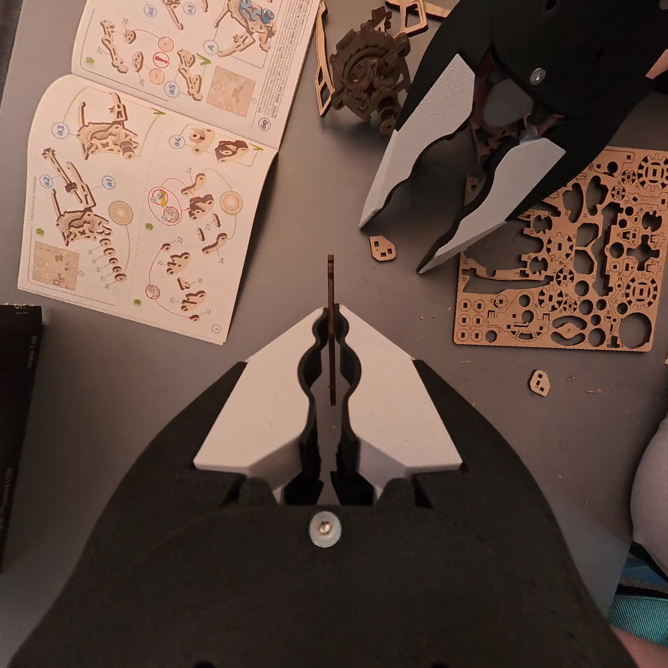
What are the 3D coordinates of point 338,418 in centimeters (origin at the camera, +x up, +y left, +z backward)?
(-6.7, -0.3, -22.4)

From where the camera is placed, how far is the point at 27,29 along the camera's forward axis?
0.599 ft

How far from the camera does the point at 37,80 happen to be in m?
0.185

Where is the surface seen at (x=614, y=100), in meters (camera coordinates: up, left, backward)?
(0.107, -0.129, -0.128)

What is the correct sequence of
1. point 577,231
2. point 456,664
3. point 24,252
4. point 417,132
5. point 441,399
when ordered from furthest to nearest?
point 577,231 > point 24,252 > point 417,132 > point 441,399 > point 456,664

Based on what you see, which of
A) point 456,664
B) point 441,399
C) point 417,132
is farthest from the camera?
point 417,132

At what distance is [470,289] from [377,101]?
0.492ft

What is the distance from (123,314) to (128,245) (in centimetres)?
4.8

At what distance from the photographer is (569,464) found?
0.820ft

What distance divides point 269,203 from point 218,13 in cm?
12.9

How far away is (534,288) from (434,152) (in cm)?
13.6

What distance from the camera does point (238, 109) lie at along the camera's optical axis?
198mm

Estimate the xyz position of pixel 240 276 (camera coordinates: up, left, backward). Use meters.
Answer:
(0.041, 0.067, -0.202)

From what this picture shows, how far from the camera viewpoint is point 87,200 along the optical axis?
183 millimetres

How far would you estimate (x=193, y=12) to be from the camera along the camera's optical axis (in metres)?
0.191

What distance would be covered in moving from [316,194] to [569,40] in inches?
5.80

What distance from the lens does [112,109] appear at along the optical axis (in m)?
0.181

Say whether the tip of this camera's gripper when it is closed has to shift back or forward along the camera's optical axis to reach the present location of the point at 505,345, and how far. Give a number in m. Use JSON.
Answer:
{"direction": "forward", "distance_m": 0.078}

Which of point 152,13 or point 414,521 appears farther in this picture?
point 152,13

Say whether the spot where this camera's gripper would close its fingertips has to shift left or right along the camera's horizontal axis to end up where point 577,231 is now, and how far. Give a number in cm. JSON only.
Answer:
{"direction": "right", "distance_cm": 20.5}

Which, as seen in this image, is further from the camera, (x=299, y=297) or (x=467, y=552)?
(x=299, y=297)

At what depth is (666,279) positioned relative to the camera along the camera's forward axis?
0.812 ft

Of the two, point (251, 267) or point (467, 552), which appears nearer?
point (467, 552)

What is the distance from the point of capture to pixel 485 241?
227 mm

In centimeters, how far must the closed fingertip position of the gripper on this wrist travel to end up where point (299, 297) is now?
6.9

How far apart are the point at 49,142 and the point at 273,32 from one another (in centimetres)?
16.5

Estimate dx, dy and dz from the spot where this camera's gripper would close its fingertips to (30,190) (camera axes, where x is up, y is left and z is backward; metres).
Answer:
(0.078, 0.194, -0.027)
